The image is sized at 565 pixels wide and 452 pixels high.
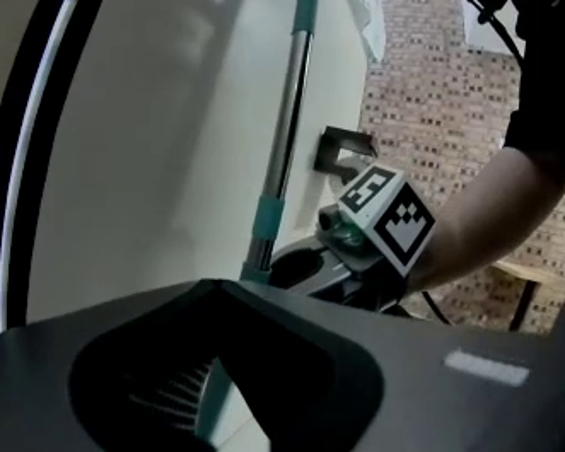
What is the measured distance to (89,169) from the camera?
5.69 inches

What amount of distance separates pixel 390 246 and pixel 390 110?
235.3cm

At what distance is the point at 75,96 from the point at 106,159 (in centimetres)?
5.2

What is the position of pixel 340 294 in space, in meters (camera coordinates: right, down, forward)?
(0.050, 0.059, 0.234)

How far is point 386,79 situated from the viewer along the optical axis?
2.120 m

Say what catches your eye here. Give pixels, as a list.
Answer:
- pole (285, 128)

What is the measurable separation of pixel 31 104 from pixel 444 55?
2836 millimetres

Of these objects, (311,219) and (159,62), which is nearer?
(159,62)

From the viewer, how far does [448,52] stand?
191.1 centimetres

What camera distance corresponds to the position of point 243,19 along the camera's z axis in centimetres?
22.6

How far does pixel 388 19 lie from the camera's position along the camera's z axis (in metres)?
2.029

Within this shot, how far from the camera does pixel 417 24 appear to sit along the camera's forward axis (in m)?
1.951

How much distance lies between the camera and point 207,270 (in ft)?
1.073

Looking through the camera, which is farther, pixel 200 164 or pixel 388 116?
pixel 388 116

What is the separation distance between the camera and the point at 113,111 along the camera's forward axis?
5.67 inches

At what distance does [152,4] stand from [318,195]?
548 mm

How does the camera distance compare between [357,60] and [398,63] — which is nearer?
[357,60]

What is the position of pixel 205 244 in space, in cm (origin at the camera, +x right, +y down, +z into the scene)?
(-8.9, 2.4, 30.3)
